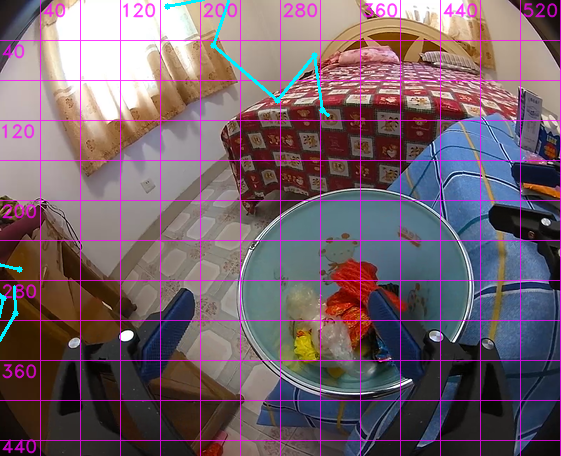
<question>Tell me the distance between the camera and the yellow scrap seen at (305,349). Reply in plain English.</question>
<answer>In this image, the depth of the yellow scrap seen at (305,349) is roughly 0.23 m.</answer>
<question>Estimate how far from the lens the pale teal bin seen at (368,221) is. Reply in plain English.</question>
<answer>The z-distance from the camera to the pale teal bin seen at (368,221) is 0.27 m.</answer>
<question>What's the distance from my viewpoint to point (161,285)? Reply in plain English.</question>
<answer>The scene depth at point (161,285) is 1.09 m.</answer>
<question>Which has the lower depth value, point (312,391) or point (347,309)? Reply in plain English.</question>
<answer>Between point (312,391) and point (347,309), the lens is nearest to point (312,391).</answer>
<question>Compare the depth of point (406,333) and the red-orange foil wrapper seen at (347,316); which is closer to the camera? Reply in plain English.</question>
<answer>Of point (406,333) and the red-orange foil wrapper seen at (347,316), the one in front from the camera's view is point (406,333).</answer>
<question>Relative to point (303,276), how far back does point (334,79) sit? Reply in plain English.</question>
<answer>How much farther point (334,79) is than point (303,276) from the camera: 0.67 m.</answer>
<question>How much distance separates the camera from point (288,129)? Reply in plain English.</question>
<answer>Along the camera's viewing axis, point (288,129) is 0.76 m out.</answer>
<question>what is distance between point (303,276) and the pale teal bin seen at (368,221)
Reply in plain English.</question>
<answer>Point (303,276) and the pale teal bin seen at (368,221) sit about 0.12 m from each other.</answer>
